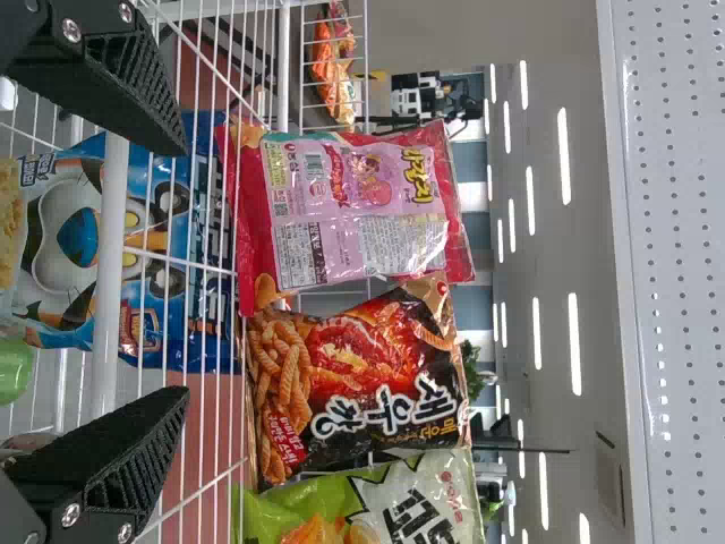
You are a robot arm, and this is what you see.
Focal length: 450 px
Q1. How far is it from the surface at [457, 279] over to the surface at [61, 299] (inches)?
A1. 14.9 in

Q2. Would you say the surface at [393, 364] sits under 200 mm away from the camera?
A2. no

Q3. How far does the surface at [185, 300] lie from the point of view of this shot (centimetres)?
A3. 42.7 cm

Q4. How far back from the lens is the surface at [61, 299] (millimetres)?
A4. 404 mm

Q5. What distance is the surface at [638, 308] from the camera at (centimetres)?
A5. 40.9 cm

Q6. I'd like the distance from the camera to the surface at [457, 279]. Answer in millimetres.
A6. 467 mm

